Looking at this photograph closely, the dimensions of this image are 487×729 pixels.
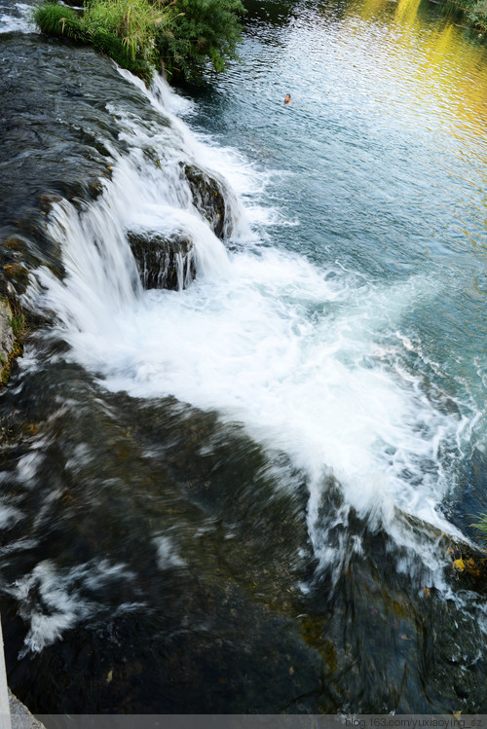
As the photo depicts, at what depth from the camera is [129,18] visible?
47.7 ft

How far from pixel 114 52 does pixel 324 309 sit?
432 inches

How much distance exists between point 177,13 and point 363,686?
2084 centimetres

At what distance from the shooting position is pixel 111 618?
3.45m

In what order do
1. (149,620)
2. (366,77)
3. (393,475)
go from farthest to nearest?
1. (366,77)
2. (393,475)
3. (149,620)

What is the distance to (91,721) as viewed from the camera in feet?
9.95

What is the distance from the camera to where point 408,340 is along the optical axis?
29.4ft

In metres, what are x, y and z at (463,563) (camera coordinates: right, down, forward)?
(2.21, 2.00, 4.84)

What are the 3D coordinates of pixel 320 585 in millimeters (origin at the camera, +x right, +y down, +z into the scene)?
(651, 1859, 4043)

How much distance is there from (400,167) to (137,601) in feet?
53.6

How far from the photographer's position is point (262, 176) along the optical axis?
13.6 meters

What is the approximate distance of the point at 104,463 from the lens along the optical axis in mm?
4391

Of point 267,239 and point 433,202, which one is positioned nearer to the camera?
point 267,239

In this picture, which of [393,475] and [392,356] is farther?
[392,356]

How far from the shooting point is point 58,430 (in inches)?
181

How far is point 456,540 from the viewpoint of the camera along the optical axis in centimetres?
508

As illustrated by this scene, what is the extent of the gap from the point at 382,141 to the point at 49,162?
13623mm

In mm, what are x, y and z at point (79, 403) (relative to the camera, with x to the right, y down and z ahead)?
(-1671, 397, 4895)

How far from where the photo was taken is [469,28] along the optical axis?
139ft

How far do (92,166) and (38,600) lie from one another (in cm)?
721

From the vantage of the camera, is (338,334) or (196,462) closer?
(196,462)

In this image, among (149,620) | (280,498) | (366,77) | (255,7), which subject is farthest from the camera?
(255,7)

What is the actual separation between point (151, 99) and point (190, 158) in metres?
4.67
